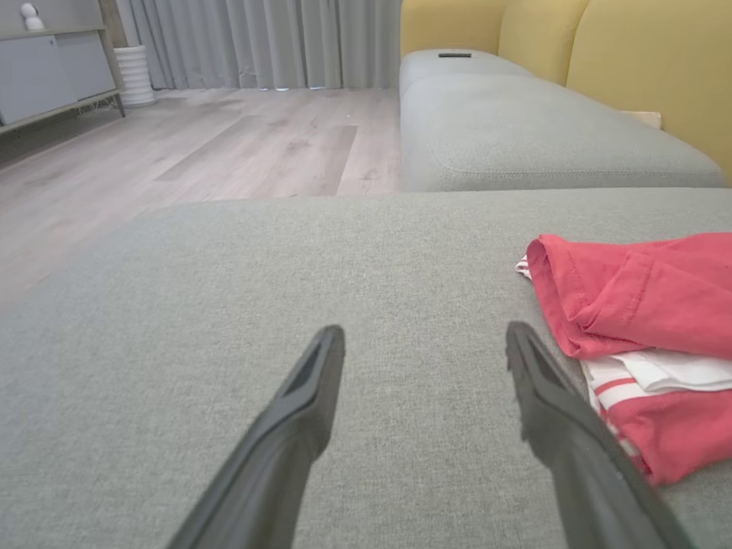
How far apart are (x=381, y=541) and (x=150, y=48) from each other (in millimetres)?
4372

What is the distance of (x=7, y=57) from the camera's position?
195.3 cm

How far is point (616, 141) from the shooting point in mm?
708

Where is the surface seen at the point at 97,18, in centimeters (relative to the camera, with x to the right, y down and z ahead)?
(-182.7, -175.0, 306.2)

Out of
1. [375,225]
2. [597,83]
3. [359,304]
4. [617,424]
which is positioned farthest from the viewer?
[597,83]

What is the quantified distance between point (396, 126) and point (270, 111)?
947 mm

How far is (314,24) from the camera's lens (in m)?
3.462

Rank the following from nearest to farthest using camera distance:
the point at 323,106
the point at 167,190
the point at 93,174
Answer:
the point at 167,190 → the point at 93,174 → the point at 323,106

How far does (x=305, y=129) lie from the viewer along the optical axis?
2405 millimetres

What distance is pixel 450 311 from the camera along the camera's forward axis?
0.274m

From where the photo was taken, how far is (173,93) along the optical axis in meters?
3.539

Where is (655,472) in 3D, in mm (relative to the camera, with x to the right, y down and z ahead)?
(128, 88, 160)

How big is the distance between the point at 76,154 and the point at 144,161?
406 mm

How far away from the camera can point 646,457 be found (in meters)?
0.162

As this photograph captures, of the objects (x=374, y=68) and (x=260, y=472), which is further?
(x=374, y=68)

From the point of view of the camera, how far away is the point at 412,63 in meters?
2.069

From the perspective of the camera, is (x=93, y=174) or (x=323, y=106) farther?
(x=323, y=106)

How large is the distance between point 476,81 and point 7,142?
2483mm

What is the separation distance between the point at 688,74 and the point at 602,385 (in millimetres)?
998

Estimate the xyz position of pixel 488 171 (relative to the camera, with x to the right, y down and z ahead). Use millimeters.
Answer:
(203, -170, 670)

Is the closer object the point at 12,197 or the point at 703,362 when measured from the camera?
the point at 703,362

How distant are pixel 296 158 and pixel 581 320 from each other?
1.841m

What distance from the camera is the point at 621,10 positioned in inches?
44.46
